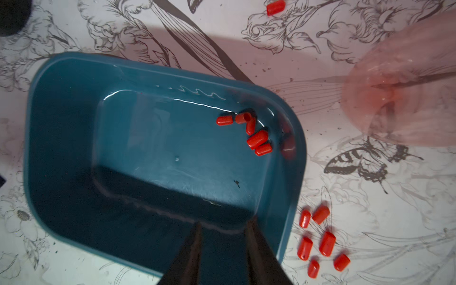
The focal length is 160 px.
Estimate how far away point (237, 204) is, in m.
0.190
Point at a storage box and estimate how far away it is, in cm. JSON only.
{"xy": [49, 138], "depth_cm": 16.5}
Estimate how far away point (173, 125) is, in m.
0.193
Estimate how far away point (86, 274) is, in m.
0.235
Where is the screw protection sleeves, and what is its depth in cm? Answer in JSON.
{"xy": [257, 139], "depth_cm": 17.2}
